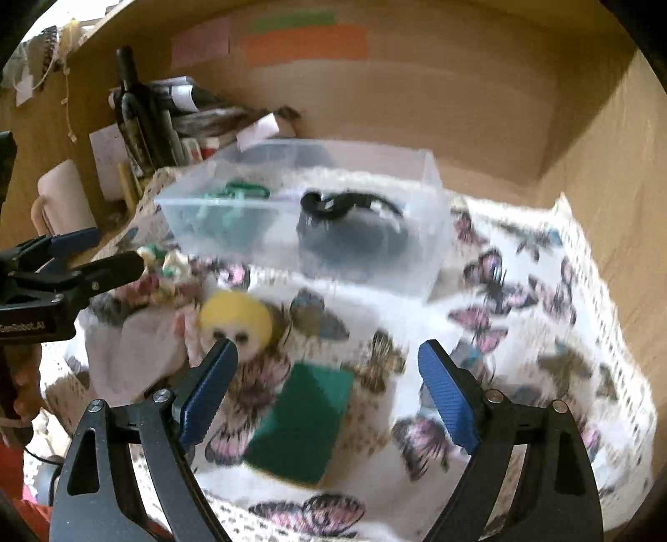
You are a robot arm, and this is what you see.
The distance between the lens and the spot at pixel (535, 284) is twenty centimetres.
The distance between the lens and the spot at pixel (526, 191) is thirty-three centimetres.
The distance between the lens and the spot at pixel (349, 351) is seventeen centimetres.
The distance between the lens and the spot at pixel (282, 101) is thirty-six centimetres.
The distance between the lens and the spot at pixel (406, 175) is twenty-nine centimetres.
